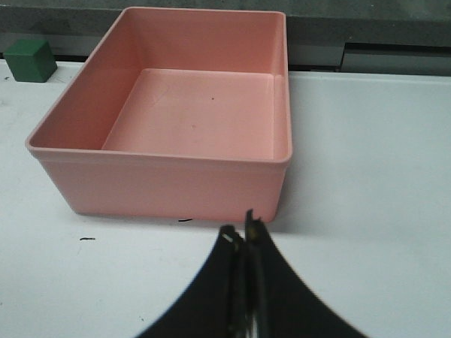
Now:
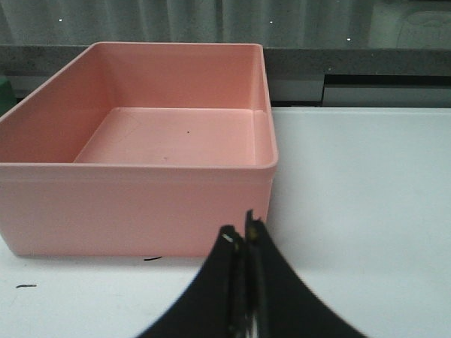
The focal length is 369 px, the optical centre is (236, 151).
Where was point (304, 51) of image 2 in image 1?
[327, 19]
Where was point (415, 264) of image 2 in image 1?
[402, 235]
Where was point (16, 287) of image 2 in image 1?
[80, 239]
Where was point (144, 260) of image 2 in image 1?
[179, 221]
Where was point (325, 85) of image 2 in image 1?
[345, 50]
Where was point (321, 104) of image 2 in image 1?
[340, 68]
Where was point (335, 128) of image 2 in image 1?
[350, 97]
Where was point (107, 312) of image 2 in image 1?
[152, 262]
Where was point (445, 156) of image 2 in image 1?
[449, 131]
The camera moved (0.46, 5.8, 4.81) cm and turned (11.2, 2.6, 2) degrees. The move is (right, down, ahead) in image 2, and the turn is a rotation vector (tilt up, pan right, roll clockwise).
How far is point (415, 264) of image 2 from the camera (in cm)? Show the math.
Match in image 1: (402, 235)
Lens distortion: small
With the camera's turn undone = (402, 235) rotated by (-11.2, -2.6, -2) degrees = (396, 307)
Parallax in y = 307 - 264 = 43 px
Pixels from centre = 307 - 151 = 156 px
Depth = (focal length × move down - pixels from centre × move ahead) / parallax = (369 × 5.8 - 156 × 4.81) / 43 = (2140.2 - 750.36) / 43 = 1389.84 / 43 = 32.3 cm
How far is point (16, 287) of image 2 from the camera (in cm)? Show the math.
Match in image 1: (80, 239)
Lens distortion: small
With the camera's turn undone = (80, 239) rotated by (-11.2, -2.6, -2) degrees = (52, 329)
Parallax in y = 329 - 287 = 42 px
Pixels from centre = 329 - 151 = 178 px
Depth = (focal length × move down - pixels from centre × move ahead) / parallax = (369 × 5.8 - 178 × 4.81) / 42 = (2140.2 - 856.18) / 42 = 1284.02 / 42 = 30.6 cm
